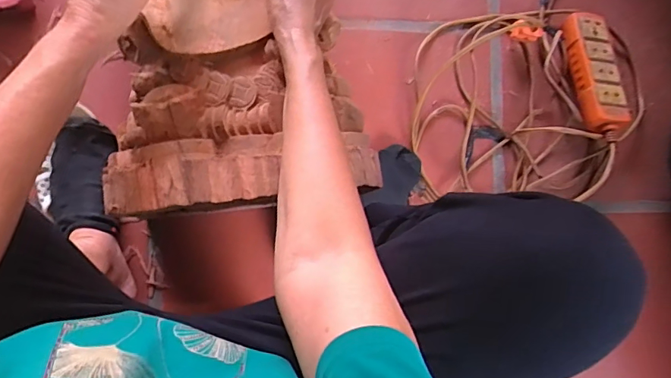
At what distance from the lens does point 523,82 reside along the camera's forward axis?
2.368 ft

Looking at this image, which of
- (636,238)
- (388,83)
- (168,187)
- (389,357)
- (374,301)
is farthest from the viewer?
(636,238)

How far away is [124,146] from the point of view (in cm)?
47.3

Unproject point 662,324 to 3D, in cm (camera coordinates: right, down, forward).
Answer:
(56.4, 23.4, 80.6)

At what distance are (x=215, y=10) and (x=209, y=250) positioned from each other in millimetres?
323

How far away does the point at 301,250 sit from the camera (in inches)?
13.73

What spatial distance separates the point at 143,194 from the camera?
45.4 cm

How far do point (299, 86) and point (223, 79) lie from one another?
0.10 m

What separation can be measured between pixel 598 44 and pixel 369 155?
1.432ft

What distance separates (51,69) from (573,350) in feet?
1.34

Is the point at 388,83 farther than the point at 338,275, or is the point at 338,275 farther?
the point at 388,83

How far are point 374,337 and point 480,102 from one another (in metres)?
0.53

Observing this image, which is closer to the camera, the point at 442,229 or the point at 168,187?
the point at 442,229

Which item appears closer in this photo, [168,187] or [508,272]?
[508,272]

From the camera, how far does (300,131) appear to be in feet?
1.31

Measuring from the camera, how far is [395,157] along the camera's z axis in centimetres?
67.5

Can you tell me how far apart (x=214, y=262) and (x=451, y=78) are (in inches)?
17.60

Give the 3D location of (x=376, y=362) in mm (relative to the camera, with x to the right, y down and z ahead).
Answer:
(23, 98, 261)

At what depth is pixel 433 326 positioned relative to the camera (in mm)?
312

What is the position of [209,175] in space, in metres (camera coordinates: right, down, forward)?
(-0.122, -0.013, 0.446)

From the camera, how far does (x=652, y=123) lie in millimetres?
705

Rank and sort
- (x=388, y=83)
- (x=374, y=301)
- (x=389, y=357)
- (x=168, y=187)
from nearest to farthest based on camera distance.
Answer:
1. (x=389, y=357)
2. (x=374, y=301)
3. (x=168, y=187)
4. (x=388, y=83)

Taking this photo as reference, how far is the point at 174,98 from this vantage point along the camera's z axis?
0.46m
